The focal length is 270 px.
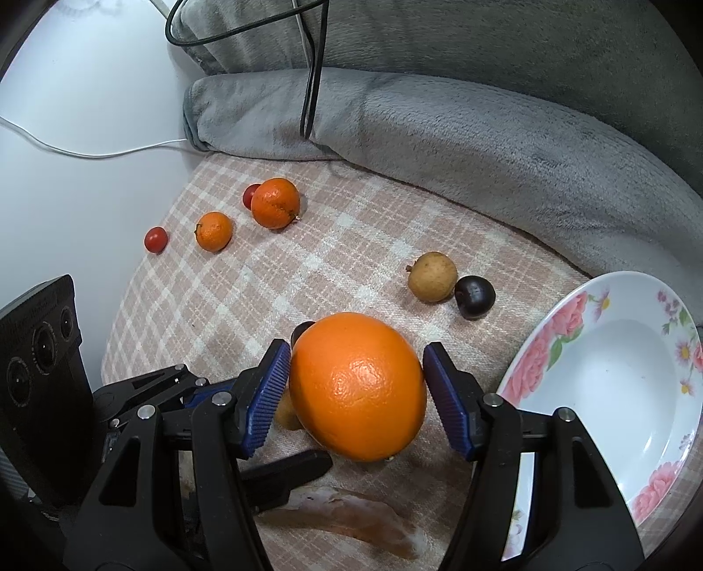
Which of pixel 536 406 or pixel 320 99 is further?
pixel 320 99

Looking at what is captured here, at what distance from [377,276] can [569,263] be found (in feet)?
0.433

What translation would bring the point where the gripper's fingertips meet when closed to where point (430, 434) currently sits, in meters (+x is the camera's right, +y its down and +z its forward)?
(0.043, 0.054, 0.004)

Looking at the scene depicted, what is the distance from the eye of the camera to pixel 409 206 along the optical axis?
18.5cm

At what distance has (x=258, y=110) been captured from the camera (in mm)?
229

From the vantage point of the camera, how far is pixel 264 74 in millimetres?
209

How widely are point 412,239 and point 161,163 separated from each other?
1.173 feet

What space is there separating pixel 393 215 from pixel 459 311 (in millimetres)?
81

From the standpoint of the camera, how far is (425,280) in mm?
143

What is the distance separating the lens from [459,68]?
0.402 feet

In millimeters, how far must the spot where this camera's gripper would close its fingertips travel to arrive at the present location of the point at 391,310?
45

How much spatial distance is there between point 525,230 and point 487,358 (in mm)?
83

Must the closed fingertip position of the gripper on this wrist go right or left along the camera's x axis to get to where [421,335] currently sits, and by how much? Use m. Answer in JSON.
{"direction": "right", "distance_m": 0.039}

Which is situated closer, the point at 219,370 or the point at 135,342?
the point at 219,370

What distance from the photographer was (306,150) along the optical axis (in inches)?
8.84

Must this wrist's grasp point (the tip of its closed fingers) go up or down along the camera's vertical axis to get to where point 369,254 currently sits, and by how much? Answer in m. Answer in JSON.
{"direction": "up", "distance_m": 0.053}

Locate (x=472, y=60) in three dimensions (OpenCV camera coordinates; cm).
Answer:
(7.2, -13.1, 11.1)

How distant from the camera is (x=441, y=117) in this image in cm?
12.8

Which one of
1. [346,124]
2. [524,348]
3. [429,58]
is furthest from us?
[346,124]

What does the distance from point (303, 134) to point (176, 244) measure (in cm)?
19.7

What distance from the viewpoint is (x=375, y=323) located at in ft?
0.408

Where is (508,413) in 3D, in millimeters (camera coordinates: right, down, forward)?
(49, 43, 68)

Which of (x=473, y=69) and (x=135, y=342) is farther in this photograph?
(x=135, y=342)

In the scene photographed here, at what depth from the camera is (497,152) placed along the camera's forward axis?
119mm

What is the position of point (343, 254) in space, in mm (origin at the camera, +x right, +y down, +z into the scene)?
(-7, -16, 189)

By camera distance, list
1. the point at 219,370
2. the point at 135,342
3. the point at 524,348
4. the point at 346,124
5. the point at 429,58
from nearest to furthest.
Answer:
the point at 524,348, the point at 429,58, the point at 346,124, the point at 219,370, the point at 135,342

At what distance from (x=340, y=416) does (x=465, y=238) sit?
131 mm
